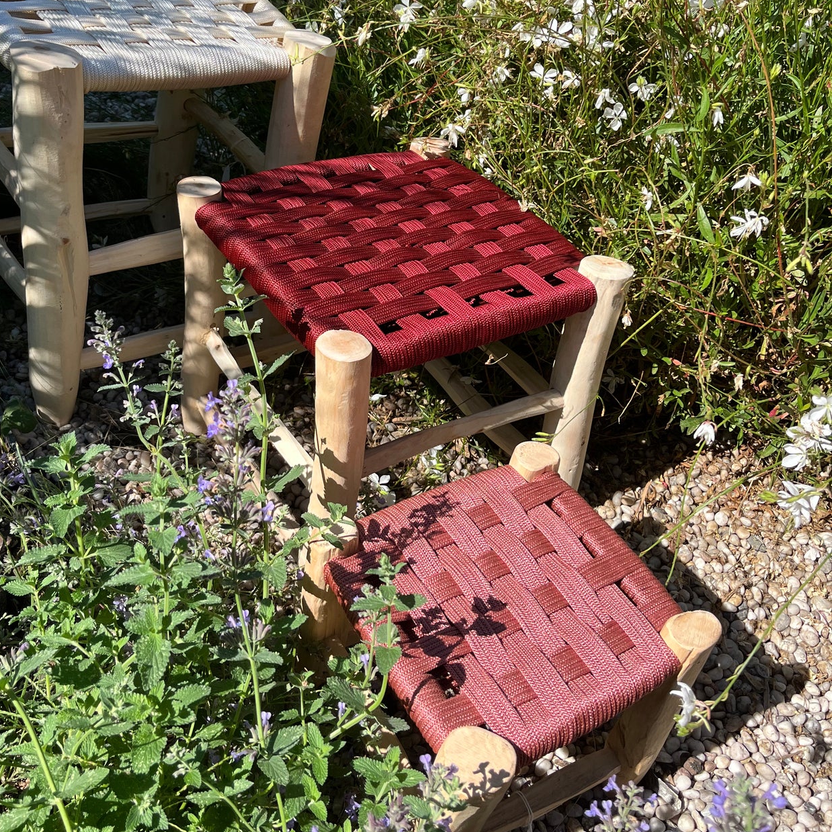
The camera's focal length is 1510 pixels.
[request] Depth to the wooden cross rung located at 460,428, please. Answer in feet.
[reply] I'd say 5 ft.
